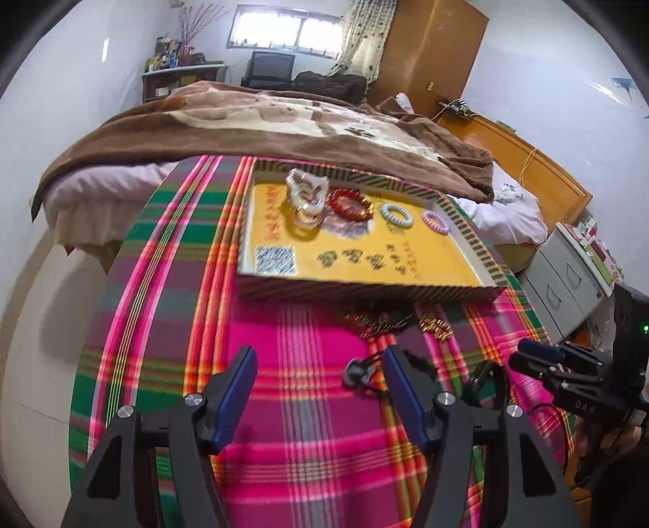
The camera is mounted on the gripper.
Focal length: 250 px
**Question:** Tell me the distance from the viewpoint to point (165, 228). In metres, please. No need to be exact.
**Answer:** Approximately 0.24 metres.

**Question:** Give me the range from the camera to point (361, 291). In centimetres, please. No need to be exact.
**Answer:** About 21 centimetres.

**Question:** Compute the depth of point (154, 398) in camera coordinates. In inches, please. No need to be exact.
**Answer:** Around 5 inches.

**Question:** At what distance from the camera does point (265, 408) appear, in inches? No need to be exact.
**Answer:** Its depth is about 6 inches.

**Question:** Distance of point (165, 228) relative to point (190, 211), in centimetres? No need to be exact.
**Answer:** Roughly 4 centimetres.

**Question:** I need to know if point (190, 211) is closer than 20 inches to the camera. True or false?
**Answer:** True.

